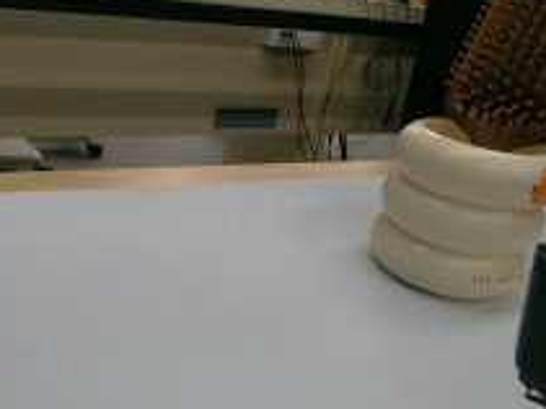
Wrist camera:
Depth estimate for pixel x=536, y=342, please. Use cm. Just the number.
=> 9.2
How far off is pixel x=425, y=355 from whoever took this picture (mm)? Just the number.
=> 316
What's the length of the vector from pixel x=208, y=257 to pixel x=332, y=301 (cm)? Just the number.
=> 8.6
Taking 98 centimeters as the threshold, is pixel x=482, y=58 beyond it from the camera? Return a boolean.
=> False
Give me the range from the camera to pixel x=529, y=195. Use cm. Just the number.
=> 34.5
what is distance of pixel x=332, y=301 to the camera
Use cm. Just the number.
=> 34.8
